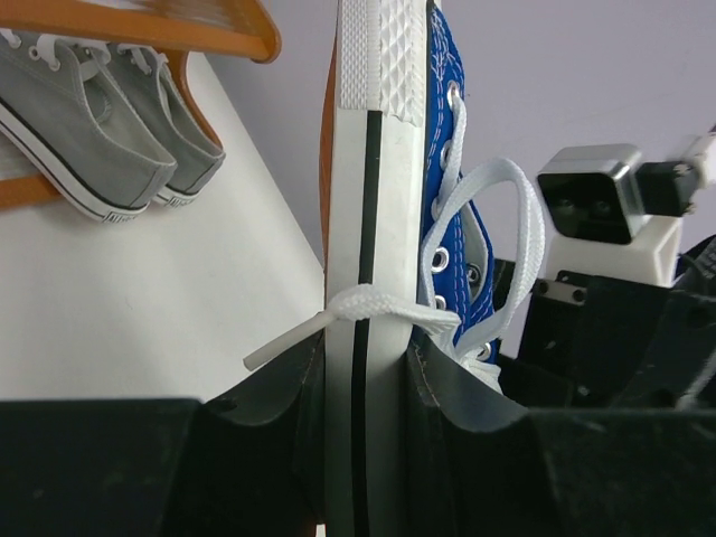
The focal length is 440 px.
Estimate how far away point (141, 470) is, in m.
0.032
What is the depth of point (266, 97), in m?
0.676
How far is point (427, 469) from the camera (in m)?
0.073
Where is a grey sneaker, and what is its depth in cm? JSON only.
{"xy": [65, 114], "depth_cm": 31.8}
